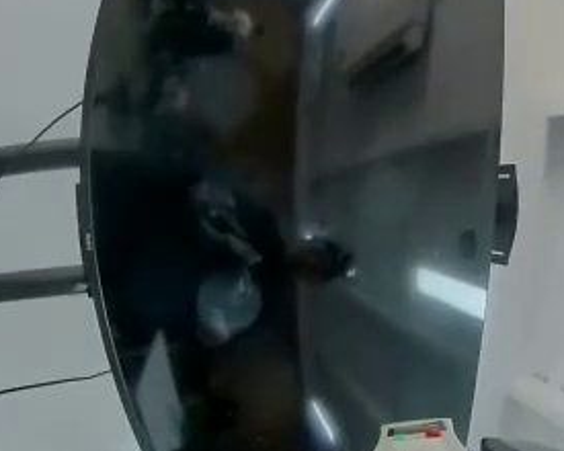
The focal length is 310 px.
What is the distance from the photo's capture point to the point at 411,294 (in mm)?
505

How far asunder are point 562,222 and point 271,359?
163.3cm

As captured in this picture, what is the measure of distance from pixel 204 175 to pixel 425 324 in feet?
1.467

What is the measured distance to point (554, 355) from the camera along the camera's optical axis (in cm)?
112.0

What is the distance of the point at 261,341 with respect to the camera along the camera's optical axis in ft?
1.484

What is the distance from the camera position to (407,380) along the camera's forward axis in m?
0.513

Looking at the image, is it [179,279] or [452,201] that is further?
[452,201]

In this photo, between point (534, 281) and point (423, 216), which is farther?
point (534, 281)

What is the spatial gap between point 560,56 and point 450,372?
184.3cm

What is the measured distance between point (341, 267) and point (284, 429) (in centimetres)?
29.1

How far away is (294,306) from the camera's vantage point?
46.1 cm

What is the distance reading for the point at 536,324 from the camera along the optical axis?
1.270 meters

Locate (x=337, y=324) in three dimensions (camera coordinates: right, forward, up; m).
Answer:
(0.082, 0.476, -0.158)

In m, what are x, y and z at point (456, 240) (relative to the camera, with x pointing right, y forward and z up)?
(0.322, 0.521, -0.019)

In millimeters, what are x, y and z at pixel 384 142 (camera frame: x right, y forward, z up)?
(153, 479, 137)

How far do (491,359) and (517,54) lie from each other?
1643mm

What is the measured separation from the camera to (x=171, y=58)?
40.5 centimetres

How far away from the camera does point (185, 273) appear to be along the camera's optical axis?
0.427 meters

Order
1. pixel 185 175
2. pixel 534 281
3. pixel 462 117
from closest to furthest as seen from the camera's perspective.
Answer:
pixel 185 175 → pixel 462 117 → pixel 534 281

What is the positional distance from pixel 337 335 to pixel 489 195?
1.359ft

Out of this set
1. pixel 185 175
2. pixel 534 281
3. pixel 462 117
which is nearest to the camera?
pixel 185 175

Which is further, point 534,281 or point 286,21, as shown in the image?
point 534,281

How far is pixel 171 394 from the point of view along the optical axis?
0.424 meters
